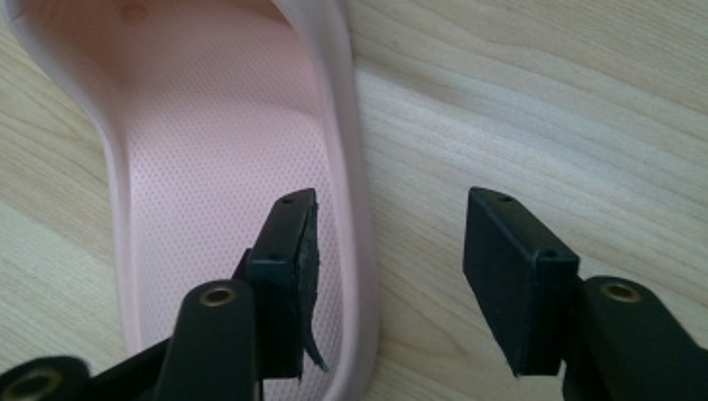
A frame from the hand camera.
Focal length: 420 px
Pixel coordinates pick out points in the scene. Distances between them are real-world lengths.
Say how far the spot at pixel (x=93, y=88) is from the spot at pixel (x=31, y=107).
Answer: 7.8 cm
How far is the spot at pixel (x=337, y=291) away from the spot at pixel (x=354, y=121)?
Answer: 6.7 cm
The spot at pixel (x=331, y=181) is how far from the spot at pixel (x=529, y=157)?
Answer: 8.4 cm
Tell me which of the spot at pixel (x=354, y=121) and the spot at pixel (x=93, y=88) sits nearer to the lens.
Answer: The spot at pixel (x=93, y=88)
distance camera the spot at pixel (x=529, y=157)
Answer: 17.0 cm
Let me know whether the spot at pixel (x=331, y=181) is farther from the camera than 6 cm. Reply YES or NO.
Answer: YES
the depth at the spot at pixel (x=685, y=35)?
Answer: 17.7 cm
Is the spot at pixel (x=337, y=291) out past 18 cm from the camera? Reply YES or NO.
Answer: NO
